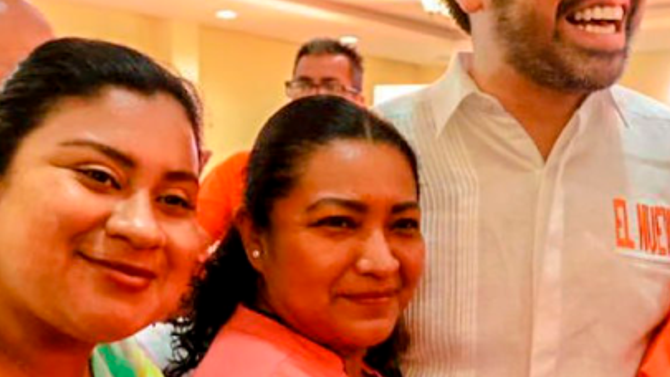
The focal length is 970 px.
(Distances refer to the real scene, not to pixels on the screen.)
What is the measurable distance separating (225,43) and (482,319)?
313 inches

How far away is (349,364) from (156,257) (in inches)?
17.7

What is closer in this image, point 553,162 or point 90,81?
point 90,81

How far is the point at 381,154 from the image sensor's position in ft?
5.07

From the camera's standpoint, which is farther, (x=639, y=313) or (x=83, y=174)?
(x=639, y=313)

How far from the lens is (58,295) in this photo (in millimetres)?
1243

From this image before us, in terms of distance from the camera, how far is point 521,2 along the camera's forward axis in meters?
1.53

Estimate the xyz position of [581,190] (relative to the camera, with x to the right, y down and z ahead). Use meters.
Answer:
(0.42, 0.01, 1.63)

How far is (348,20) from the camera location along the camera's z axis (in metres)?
8.47

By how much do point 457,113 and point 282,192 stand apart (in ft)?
1.16

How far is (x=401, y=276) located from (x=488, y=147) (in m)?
0.29

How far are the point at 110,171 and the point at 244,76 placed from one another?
833 cm

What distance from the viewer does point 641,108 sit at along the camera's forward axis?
176 centimetres

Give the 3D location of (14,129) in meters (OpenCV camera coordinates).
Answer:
(-0.41, -0.08, 1.29)

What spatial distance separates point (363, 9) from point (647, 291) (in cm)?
707

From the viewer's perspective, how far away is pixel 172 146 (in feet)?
4.28

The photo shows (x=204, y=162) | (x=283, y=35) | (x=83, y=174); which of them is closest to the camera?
(x=83, y=174)

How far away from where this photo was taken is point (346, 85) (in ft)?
13.3

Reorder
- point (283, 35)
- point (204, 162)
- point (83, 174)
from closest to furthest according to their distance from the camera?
point (83, 174) → point (204, 162) → point (283, 35)

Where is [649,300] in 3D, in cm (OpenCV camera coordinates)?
(53, 19, 162)

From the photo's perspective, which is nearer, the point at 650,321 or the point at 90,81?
the point at 90,81

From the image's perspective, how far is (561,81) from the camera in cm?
155

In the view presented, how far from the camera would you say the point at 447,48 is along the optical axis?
10.00 meters
